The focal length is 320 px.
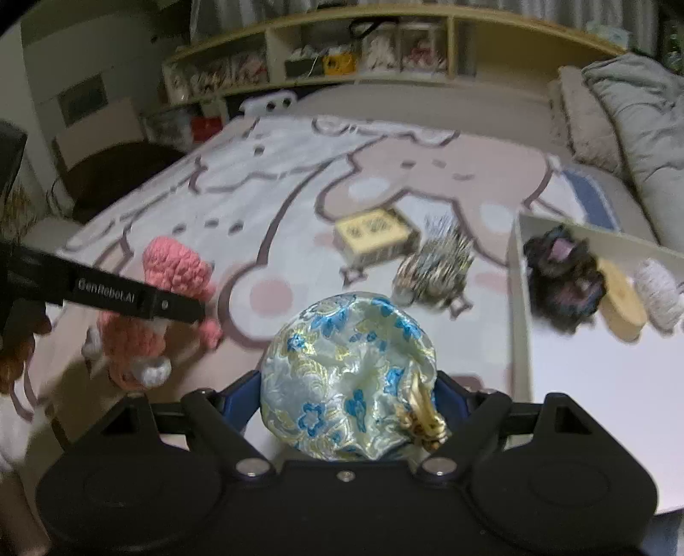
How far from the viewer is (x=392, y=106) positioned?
2.314ft

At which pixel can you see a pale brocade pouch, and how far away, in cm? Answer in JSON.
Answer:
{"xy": [342, 364], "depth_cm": 12.7}

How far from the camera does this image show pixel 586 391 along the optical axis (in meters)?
0.187

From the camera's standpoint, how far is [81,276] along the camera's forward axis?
0.106 metres

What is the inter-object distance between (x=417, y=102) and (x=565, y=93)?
418 millimetres

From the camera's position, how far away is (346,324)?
136mm

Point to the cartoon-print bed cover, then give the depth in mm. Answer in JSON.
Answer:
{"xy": [278, 193], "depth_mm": 413}

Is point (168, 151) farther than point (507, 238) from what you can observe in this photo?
Yes

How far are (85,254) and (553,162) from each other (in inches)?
29.94

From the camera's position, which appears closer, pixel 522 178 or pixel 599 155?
pixel 522 178

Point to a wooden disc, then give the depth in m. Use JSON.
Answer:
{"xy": [620, 300], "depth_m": 0.213}

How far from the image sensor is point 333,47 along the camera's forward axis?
985mm

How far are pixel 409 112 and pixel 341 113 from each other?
0.165 metres

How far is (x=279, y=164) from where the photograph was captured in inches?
18.92

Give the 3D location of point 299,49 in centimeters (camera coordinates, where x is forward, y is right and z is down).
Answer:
(105.3, -21.3, -106.8)

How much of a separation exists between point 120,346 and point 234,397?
120 mm

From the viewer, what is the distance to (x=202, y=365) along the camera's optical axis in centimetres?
23.2

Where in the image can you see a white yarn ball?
[658, 291]

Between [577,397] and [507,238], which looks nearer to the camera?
[577,397]

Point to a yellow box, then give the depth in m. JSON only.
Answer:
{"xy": [376, 235], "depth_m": 0.303}

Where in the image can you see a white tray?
(520, 300)

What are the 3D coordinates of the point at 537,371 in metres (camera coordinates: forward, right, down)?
(0.207, 0.143, 0.056)

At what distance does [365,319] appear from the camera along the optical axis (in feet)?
0.450
